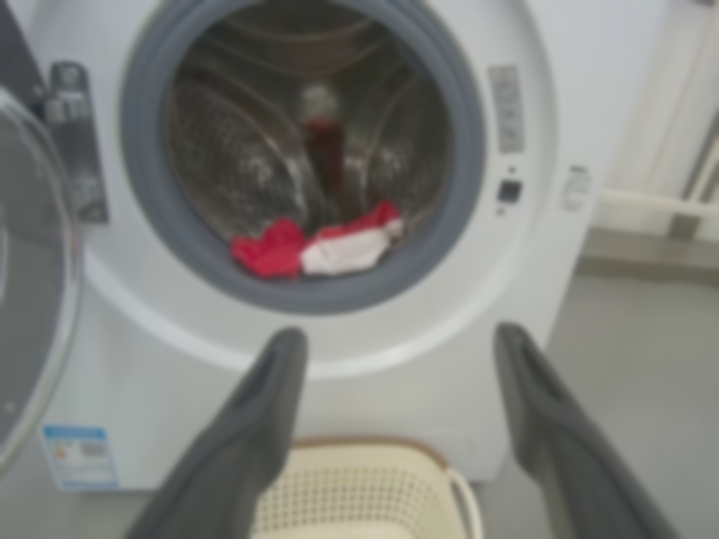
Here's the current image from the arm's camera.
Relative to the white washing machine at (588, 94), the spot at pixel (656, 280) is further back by 96.4cm.
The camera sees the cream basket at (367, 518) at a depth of 62.1cm.
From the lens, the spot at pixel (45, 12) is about 36.2cm away.
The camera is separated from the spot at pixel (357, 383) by 56.1cm.
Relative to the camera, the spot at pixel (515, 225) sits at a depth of 49.0cm.
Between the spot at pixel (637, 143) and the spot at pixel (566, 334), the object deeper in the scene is the spot at pixel (637, 143).
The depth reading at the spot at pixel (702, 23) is 119.1cm.
